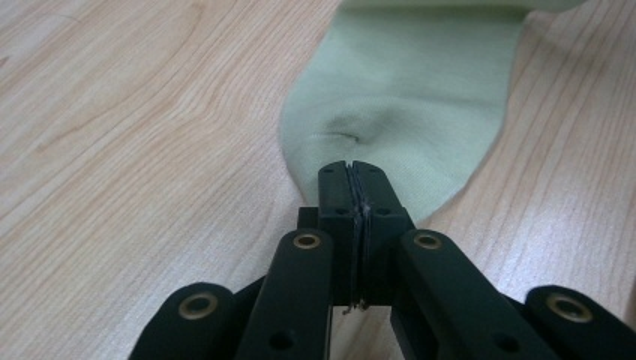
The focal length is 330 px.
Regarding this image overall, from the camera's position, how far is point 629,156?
0.115m

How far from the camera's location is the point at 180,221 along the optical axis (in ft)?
0.381

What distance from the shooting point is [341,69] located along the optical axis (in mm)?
128

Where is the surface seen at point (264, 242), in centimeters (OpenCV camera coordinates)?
(-1.8, 2.1, 11.1)

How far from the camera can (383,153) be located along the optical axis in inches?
4.13

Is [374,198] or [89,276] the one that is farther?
[89,276]

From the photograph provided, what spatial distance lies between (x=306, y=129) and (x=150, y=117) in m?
0.072

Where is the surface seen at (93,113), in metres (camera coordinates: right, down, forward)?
(-0.097, -0.029, 0.140)

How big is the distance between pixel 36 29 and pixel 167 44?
7.4 centimetres

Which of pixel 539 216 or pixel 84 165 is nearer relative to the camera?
pixel 539 216

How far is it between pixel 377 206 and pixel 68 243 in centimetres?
11.1

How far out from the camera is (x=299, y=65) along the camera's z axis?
0.469 feet

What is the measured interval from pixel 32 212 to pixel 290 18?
0.442 feet

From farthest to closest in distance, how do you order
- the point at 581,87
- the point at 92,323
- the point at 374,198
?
1. the point at 581,87
2. the point at 92,323
3. the point at 374,198

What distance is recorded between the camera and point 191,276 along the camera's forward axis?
0.353 feet

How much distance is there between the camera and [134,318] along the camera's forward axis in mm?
103

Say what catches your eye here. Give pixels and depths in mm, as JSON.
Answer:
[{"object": "sock", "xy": [405, 96], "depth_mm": 115}]

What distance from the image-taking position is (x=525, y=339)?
0.048m
